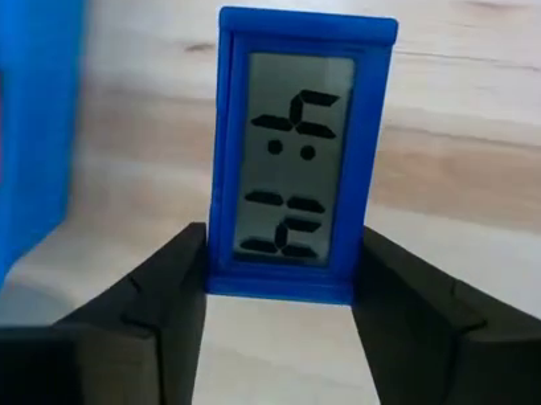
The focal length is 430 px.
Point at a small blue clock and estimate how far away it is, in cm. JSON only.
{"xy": [303, 60], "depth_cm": 8.3}
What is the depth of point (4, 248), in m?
0.17
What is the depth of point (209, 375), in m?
0.22
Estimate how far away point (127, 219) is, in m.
0.22
